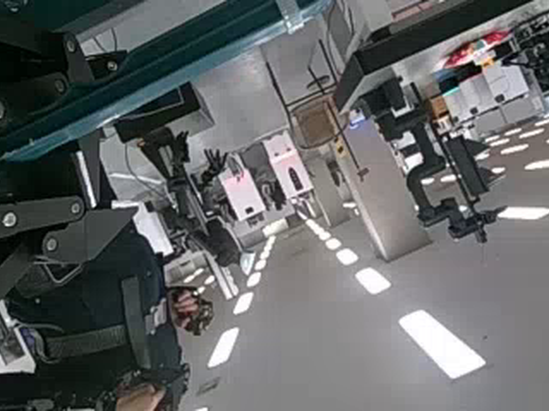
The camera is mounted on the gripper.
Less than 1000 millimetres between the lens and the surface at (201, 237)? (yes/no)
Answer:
No
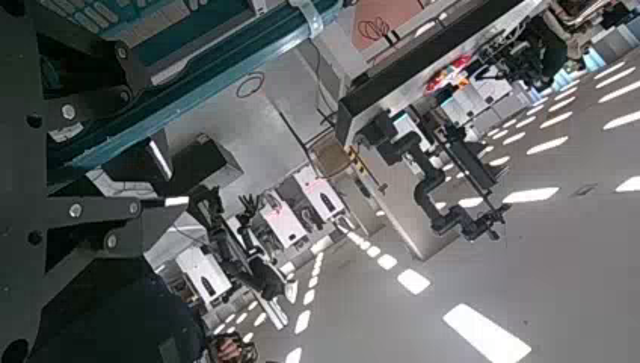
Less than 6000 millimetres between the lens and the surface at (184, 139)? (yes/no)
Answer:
Yes
